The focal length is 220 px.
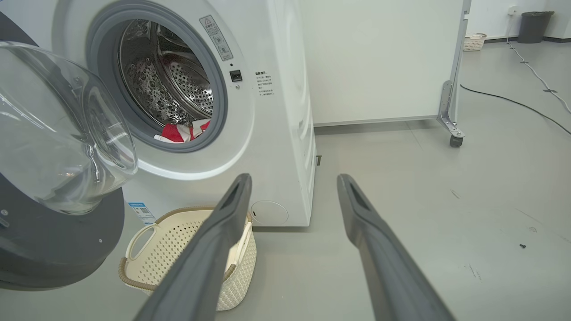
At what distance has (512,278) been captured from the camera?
0.484 meters

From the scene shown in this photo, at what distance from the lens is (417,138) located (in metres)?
1.046

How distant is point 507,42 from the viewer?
2185 mm

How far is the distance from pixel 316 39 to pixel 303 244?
80.7 centimetres

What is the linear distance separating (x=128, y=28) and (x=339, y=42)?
0.735 m

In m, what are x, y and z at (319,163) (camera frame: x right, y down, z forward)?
(0.157, -0.057, 1.013)

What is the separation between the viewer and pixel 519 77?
1.442 m

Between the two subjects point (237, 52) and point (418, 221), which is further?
point (418, 221)

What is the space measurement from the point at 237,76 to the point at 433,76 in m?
0.895

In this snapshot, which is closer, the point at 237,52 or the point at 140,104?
the point at 237,52

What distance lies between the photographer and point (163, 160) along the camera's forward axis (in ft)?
2.006

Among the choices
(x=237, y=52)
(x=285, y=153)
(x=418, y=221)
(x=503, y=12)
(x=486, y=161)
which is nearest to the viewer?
(x=237, y=52)

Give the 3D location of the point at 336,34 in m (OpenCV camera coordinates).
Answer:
(0.204, -0.567, 0.883)

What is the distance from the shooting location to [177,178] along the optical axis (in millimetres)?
619

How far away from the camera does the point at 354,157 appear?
39.59 inches

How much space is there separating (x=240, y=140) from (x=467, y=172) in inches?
32.56

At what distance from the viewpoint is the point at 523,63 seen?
65.45 inches

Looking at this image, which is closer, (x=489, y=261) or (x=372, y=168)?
(x=489, y=261)

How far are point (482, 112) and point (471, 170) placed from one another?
585 millimetres

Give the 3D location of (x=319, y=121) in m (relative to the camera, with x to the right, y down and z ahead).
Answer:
(0.175, -0.279, 1.129)

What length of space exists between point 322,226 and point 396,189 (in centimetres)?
31.7

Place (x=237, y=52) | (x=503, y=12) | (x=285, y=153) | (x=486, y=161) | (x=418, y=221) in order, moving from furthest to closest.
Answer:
(x=503, y=12)
(x=486, y=161)
(x=418, y=221)
(x=285, y=153)
(x=237, y=52)

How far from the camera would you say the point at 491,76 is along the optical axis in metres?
1.527
